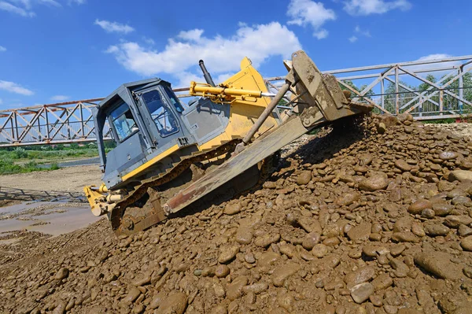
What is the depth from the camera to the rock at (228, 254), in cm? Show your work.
Edges: (218, 261), (239, 247)
Physical span across the line of sight ≈ 30.1 cm
Span in the image = sqrt((239 - 218)^2 + (261 - 247)^2) = 25 px
Focal length ≈ 290 px
Depth = focal length * physical span / span in the image = 290 * 30.1 / 25 = 349.2 cm
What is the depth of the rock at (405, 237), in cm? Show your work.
Edges: (391, 236), (419, 238)
Physical span across the line of sight ≈ 26.9 cm
Span in the image = sqrt((419 - 391)^2 + (238 - 236)^2) = 28 px
Depth = focal length * physical span / span in the image = 290 * 26.9 / 28 = 278.6 cm
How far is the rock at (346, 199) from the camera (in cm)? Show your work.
Edges: (337, 204), (357, 192)
Physical span across the line of sight ≈ 29.0 cm
Span in the image = sqrt((357 - 337)^2 + (204 - 192)^2) = 23 px
Depth = focal length * physical span / span in the image = 290 * 29.0 / 23 = 365.7 cm
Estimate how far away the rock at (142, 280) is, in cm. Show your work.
Edges: (133, 285), (151, 276)
Physical span across the line of sight ≈ 24.3 cm
Span in the image = sqrt((151 - 133)^2 + (285 - 276)^2) = 20 px
Depth = focal length * physical span / span in the image = 290 * 24.3 / 20 = 352.4 cm
